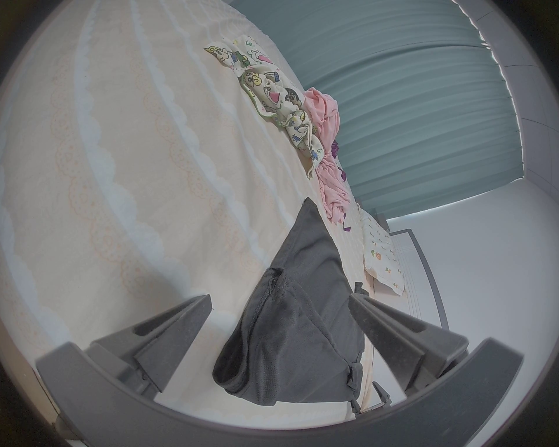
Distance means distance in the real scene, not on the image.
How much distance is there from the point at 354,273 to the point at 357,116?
1.40 m

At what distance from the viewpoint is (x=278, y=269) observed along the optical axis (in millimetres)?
161

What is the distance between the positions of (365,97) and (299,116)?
1.40 meters

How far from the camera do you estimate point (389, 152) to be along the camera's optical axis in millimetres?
1186

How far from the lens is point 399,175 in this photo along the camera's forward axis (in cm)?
125.6

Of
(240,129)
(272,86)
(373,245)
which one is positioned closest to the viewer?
(240,129)

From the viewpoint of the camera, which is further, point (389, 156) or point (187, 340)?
point (389, 156)

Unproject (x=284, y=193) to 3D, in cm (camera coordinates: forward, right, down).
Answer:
(22.3, 0.7, -4.4)

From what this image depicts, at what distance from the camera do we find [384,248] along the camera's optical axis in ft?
3.05

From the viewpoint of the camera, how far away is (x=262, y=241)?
0.16 metres

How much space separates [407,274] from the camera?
842 millimetres

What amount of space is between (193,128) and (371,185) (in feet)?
5.66

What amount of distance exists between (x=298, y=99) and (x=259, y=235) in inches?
11.09

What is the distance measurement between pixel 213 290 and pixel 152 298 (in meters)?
0.04

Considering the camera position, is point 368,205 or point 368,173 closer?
point 368,173

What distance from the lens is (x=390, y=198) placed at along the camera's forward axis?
56.18 inches

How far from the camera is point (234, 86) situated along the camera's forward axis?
7.19 inches

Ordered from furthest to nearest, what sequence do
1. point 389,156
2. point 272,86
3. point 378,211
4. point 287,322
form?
point 378,211
point 389,156
point 272,86
point 287,322

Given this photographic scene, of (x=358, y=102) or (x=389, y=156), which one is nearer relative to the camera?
(x=358, y=102)

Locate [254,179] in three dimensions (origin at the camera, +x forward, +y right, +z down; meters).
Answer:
(0.174, -0.030, -0.052)

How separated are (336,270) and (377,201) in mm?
1579

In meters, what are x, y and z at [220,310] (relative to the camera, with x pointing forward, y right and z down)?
(0.104, -0.046, 0.068)

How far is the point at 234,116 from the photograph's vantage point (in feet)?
0.55
